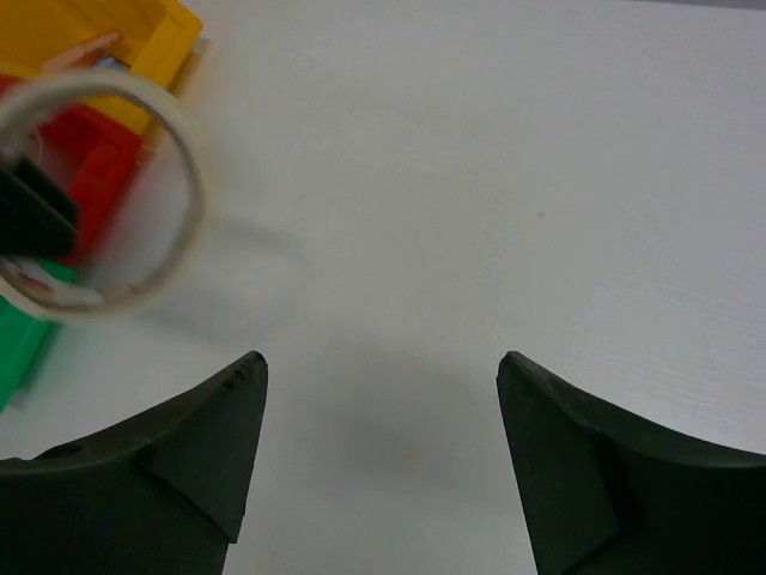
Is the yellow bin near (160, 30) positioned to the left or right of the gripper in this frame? Left.
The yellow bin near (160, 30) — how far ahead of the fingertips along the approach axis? 34.8 cm.
